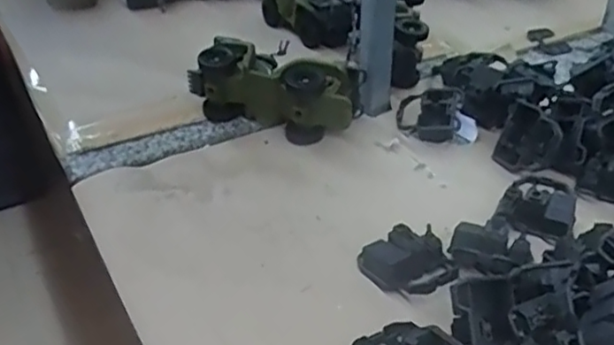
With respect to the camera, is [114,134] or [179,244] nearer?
[179,244]

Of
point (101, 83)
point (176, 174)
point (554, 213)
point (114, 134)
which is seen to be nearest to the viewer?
point (554, 213)

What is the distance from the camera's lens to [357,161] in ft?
2.256

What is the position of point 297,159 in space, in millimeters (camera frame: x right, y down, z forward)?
(-10, -14, 692)

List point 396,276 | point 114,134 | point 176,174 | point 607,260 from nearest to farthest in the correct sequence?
point 607,260, point 396,276, point 176,174, point 114,134

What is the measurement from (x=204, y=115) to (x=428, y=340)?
43.3cm

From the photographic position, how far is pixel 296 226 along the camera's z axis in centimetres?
58.8

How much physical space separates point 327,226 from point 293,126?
181mm

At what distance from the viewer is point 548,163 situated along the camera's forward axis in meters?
0.645

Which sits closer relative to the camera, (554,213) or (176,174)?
(554,213)

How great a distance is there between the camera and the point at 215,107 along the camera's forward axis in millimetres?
763

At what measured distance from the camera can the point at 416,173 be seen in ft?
2.163

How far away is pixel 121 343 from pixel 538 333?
135.0 cm

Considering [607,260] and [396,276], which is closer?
[607,260]

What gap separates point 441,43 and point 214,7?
17.63 inches

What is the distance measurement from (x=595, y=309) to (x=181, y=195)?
40.2 cm

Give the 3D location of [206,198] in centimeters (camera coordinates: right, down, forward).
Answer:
(-10.3, 2.7, 63.7)

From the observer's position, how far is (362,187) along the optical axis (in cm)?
64.8

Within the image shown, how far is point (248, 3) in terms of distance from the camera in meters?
1.130

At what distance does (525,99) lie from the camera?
0.679m

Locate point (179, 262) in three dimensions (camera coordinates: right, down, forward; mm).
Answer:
(-114, 80, 551)

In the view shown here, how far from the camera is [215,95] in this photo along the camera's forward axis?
752 mm

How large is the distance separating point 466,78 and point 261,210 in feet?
1.033
